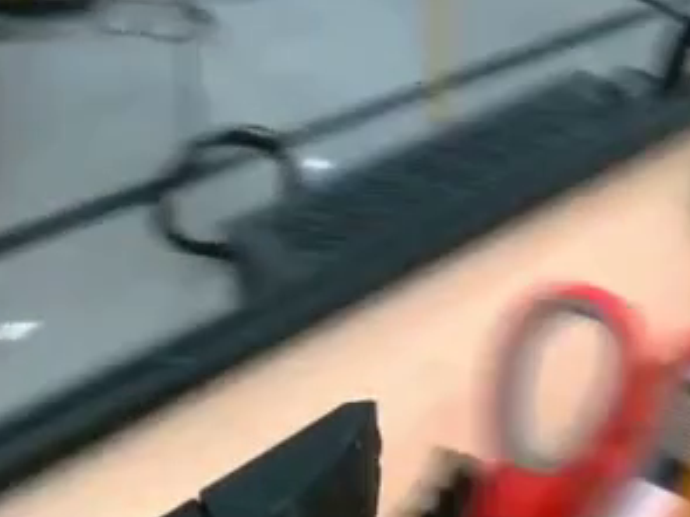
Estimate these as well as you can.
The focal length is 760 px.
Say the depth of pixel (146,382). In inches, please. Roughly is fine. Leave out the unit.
12
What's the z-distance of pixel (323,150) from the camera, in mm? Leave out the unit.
1954
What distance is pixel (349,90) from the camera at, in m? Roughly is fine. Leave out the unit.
2.16
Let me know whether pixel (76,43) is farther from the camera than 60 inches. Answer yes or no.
yes
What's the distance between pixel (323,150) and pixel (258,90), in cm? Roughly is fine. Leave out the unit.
33
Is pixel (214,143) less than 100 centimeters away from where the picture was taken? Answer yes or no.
no
